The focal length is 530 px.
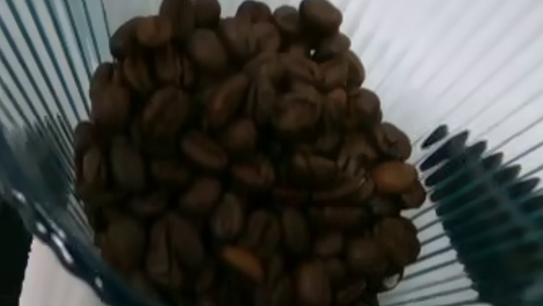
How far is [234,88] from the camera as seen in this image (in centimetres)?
9.7

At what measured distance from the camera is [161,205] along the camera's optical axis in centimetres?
9.4

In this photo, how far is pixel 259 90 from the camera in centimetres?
9.7

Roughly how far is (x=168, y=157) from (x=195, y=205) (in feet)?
0.03

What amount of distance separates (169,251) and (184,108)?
0.03m

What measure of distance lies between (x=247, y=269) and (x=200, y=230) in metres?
0.01

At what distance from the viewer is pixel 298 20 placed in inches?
4.28

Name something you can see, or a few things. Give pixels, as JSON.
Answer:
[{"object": "cup", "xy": [530, 61]}]

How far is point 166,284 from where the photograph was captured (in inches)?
3.49

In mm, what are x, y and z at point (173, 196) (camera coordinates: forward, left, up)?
(96, 18, -8)

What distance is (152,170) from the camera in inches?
3.74

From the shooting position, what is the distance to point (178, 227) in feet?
0.31

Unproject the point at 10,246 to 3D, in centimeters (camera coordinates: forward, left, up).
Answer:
(8.8, 4.7, -1.7)

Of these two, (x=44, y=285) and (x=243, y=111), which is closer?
(x=243, y=111)

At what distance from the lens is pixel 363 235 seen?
0.341 ft

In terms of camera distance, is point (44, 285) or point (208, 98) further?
point (44, 285)

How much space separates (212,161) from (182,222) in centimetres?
1.2
